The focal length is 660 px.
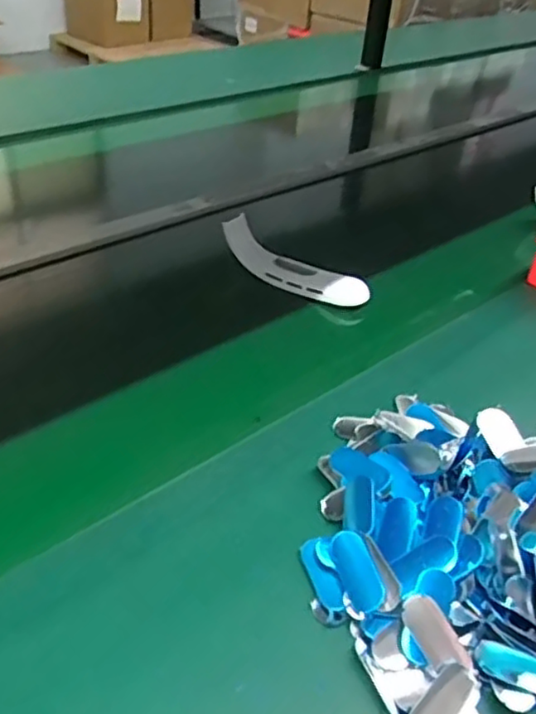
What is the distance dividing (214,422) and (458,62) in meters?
2.335

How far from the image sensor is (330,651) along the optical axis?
441mm

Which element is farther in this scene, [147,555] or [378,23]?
[378,23]

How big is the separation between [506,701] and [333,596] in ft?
0.394

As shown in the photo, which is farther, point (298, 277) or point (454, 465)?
point (298, 277)

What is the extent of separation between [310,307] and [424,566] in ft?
1.330

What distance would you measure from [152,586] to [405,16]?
249.8cm

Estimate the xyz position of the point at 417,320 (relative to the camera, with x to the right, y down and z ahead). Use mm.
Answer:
(170, -42, 757)

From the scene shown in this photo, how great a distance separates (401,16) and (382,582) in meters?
2.478

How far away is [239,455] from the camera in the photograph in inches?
23.24

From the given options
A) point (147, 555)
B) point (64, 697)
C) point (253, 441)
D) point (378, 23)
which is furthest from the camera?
point (378, 23)

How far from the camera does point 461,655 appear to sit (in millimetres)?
430

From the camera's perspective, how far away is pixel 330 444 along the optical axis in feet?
1.937

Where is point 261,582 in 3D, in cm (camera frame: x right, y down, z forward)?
(-0.5, 16.3, 48.9)

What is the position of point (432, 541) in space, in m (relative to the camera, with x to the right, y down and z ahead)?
(0.111, 0.125, 0.461)

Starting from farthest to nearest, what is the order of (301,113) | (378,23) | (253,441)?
(301,113)
(378,23)
(253,441)

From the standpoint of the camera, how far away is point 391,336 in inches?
29.37

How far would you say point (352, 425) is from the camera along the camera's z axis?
0.605m

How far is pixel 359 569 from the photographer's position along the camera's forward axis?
0.474 metres

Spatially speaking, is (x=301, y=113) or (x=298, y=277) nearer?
(x=298, y=277)

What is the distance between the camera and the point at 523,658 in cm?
44.3

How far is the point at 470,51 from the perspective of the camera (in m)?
2.468

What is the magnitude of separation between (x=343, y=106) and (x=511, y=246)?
5.355 ft
